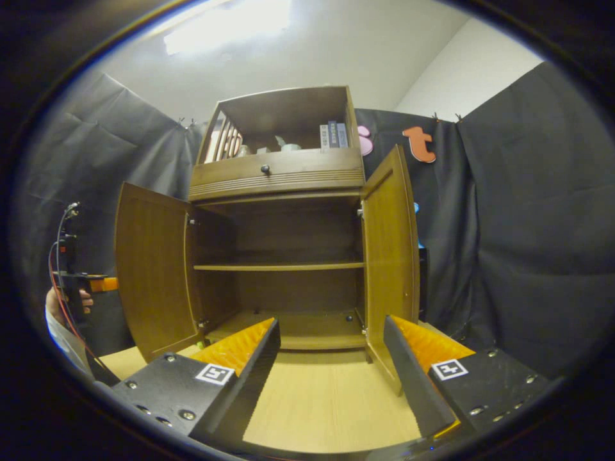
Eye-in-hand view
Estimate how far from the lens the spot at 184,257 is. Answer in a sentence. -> The spot at 184,257 sits 19.5 in from the camera.
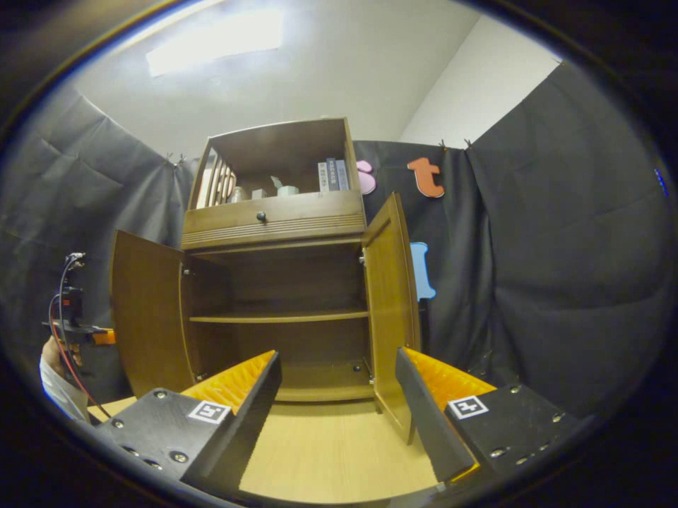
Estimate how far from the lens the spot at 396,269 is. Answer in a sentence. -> The spot at 396,269 sits 12.9 in from the camera.
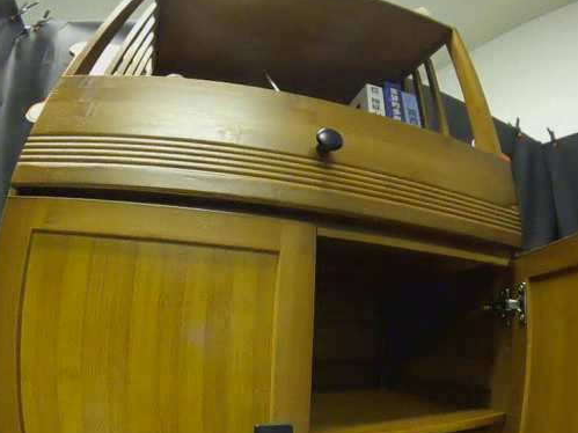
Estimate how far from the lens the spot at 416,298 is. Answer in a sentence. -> The spot at 416,298 sits 21.6 in from the camera.
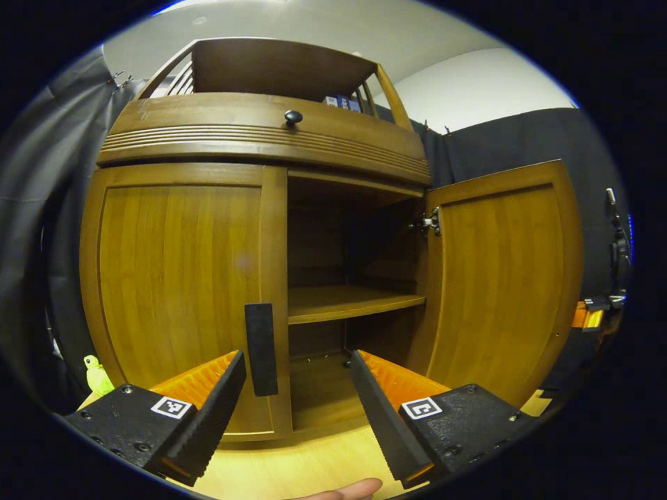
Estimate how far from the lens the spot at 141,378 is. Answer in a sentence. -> The spot at 141,378 sits 6.1 in from the camera.
